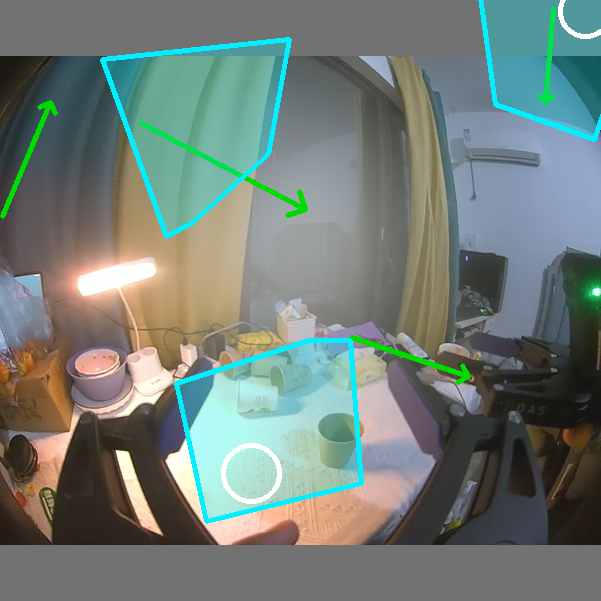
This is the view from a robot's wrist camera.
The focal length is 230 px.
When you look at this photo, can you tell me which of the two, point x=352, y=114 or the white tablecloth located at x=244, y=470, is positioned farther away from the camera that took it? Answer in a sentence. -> Point x=352, y=114 is deeper.
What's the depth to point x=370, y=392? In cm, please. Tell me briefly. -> Close to 50.4 cm.
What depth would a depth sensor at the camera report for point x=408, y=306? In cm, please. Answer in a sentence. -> The camera is 114.2 cm from point x=408, y=306.
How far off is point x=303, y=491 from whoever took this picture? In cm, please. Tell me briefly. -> Depth: 25.1 cm.
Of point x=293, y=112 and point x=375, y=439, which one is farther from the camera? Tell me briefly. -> Point x=293, y=112, I'd say.
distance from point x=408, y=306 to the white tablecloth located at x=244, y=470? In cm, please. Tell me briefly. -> 111.8 cm or so.
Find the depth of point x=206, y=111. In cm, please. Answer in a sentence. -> Its depth is about 38.4 cm.
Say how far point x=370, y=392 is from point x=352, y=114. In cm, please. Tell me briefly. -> Around 143.0 cm, point to point.
